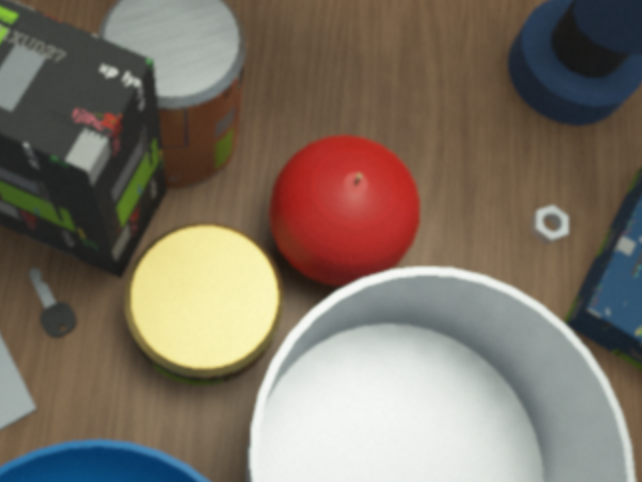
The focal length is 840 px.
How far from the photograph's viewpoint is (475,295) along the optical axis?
0.420 m

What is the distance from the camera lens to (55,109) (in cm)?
34.1

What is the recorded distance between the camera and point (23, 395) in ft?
1.458

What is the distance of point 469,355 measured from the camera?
48.6 cm

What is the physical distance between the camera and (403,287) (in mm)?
417

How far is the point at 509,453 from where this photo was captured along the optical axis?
47.1cm

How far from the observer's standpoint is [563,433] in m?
0.444

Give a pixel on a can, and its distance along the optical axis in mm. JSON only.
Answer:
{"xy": [187, 71], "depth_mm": 403}

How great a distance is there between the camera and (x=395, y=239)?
0.439 m

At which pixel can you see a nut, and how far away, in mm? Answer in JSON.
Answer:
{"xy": [555, 219], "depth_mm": 521}
